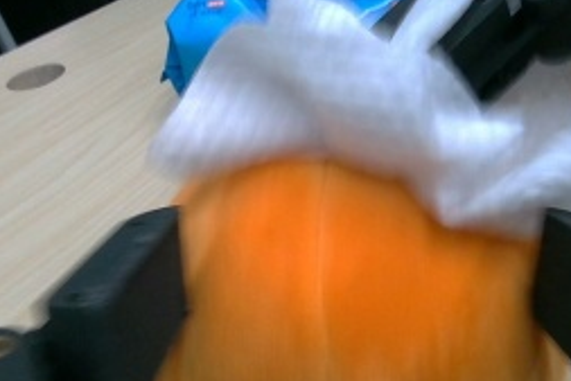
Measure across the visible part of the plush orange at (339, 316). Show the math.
True size ≈ 6.2 cm
Endpoints: (190, 316), (531, 316)
Size in the image = 531 - 190 = 341 px
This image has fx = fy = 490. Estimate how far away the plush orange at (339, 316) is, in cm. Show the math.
Depth = focal length × true size / size in the image = 490 × 6.2 / 341 = 8.9 cm
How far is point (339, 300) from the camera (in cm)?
9.1
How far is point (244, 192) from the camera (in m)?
0.092
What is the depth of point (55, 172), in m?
0.312
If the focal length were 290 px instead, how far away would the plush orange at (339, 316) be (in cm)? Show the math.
Depth = focal length × true size / size in the image = 290 × 6.2 / 341 = 5.3 cm
